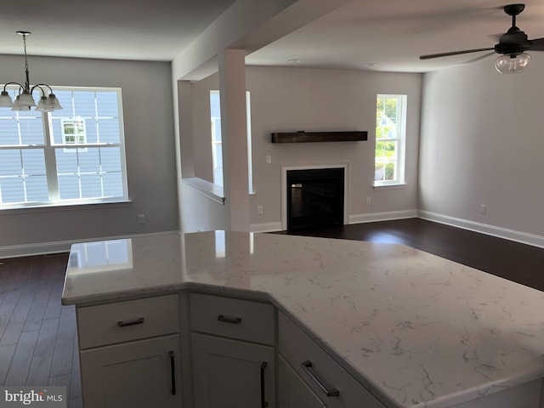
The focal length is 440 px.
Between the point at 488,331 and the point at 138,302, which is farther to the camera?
the point at 138,302

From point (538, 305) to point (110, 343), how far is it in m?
1.48

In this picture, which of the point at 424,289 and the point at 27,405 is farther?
the point at 27,405

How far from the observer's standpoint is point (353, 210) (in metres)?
6.94

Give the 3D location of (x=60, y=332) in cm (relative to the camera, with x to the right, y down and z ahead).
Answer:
(-156, 95, 322)

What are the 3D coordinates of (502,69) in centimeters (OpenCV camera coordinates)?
(166, -97, 314)

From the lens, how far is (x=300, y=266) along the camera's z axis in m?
1.84

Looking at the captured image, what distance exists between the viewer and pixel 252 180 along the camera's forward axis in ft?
20.4

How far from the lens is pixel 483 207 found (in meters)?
6.13

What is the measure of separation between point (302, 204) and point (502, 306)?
5229 millimetres

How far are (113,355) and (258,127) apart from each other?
190 inches

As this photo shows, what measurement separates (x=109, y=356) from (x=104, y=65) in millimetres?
4708

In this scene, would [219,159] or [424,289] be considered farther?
[219,159]

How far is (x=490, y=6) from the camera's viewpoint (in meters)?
3.32

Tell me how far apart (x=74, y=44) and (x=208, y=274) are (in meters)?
3.87

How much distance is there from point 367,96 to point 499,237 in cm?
278

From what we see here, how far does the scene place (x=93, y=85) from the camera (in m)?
5.44

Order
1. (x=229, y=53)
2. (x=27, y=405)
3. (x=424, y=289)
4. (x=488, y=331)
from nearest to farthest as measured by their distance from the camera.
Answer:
1. (x=488, y=331)
2. (x=424, y=289)
3. (x=27, y=405)
4. (x=229, y=53)

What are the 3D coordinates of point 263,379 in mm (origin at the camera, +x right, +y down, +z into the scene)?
(-32, 631, 1571)

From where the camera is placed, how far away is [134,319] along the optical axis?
64.5 inches

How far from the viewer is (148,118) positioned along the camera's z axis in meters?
5.77

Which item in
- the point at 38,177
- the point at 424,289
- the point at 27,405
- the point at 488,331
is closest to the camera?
the point at 488,331

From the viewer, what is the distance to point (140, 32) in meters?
4.10
